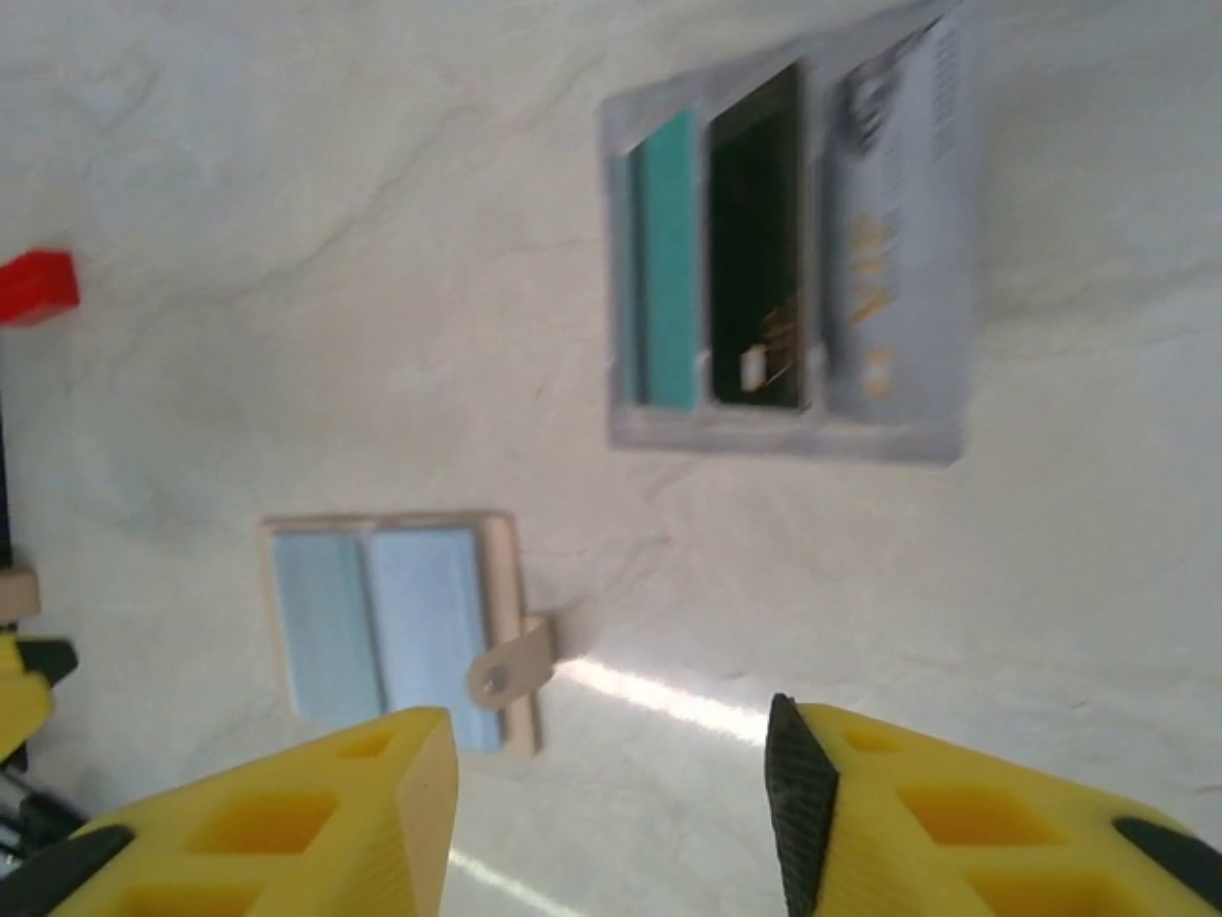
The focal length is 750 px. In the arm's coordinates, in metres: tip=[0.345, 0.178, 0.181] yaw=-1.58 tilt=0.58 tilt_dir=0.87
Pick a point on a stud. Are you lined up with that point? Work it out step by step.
Stud: pixel (495, 677)
Going straight down, the gripper lands at: (847, 519)
Error right in the picture ≈ -0.123 m
Error up in the picture ≈ -0.065 m
Picture right, in the arm's axes = (cos(yaw), sin(yaw)) = (cos(-1.58), sin(-1.58)) = (-0.009, -1.000)
Picture up, in the arm's axes = (-sin(yaw), cos(yaw)) = (1.000, -0.009)
Move = error right × picture right + error up × picture up = -0.123 × (-0.009, -1.000) + (-0.065) × (1.000, -0.009) = (-0.064, 0.124) m
New position = tip + move = (0.345, 0.178) + (-0.064, 0.124) = (0.281, 0.302) m
Distance to move = √((-0.064)² + 0.124²) = 0.140 m
Lined up (within 0.02 m)? 0.140 ≥ 0.02, so no
